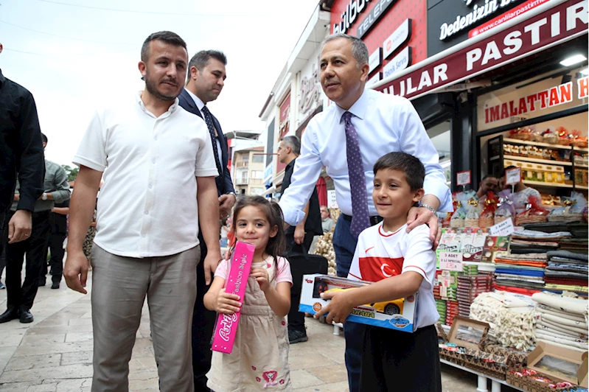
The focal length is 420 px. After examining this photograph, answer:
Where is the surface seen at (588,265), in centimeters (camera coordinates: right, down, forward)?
(214, 51, 307)

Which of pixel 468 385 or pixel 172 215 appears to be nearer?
pixel 172 215

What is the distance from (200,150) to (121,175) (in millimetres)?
408

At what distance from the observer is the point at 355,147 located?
2.10 meters

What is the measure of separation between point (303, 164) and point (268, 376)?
1128 millimetres

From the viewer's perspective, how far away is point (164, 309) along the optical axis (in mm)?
1931

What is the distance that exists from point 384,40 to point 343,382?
743cm

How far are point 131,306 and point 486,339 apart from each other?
263 centimetres

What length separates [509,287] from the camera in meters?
3.54

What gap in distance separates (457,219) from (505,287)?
1200 mm

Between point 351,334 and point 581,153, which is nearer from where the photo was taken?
point 351,334

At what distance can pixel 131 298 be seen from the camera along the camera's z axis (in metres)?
1.88

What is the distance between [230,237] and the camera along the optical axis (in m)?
2.40

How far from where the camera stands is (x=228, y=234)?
8.36ft

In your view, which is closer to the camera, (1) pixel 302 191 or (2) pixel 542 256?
(1) pixel 302 191

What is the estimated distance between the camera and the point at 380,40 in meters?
8.97

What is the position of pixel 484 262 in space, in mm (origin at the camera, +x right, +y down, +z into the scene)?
(1716, 602, 3812)

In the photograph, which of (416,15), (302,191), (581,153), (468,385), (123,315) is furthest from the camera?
(416,15)

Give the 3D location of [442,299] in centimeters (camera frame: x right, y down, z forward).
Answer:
(137, 95, 389)

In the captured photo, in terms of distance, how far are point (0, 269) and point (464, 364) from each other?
15.1ft

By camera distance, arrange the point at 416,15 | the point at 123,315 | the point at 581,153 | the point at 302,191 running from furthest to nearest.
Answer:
the point at 416,15, the point at 581,153, the point at 302,191, the point at 123,315

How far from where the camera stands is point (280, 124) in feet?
71.9

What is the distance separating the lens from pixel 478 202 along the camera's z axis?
4.83 m
